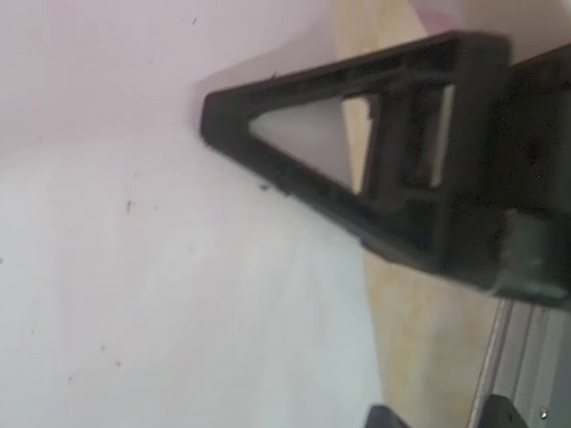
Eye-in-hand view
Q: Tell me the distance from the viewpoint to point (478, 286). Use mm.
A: Its depth is about 143 mm.
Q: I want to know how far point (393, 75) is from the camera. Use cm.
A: Depth: 16.1 cm.
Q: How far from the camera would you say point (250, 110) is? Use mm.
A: It's about 164 mm away.
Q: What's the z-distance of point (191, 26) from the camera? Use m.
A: I'd say 0.199 m.
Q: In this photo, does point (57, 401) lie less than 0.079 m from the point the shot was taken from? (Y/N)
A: N
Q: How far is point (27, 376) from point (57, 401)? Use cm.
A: It comes to 1.5 cm.
